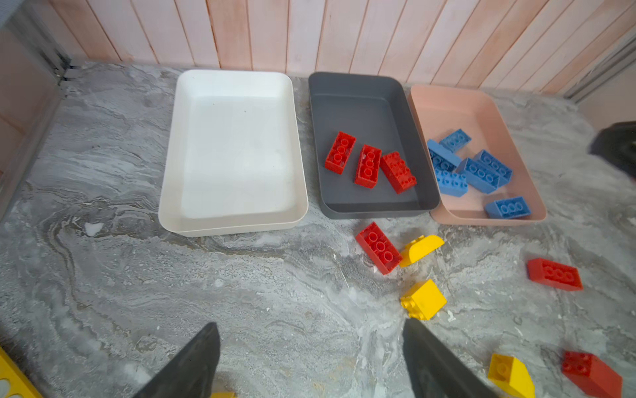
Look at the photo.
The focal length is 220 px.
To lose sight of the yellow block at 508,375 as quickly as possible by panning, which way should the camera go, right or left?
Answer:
left
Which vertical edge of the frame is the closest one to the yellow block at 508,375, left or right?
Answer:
right
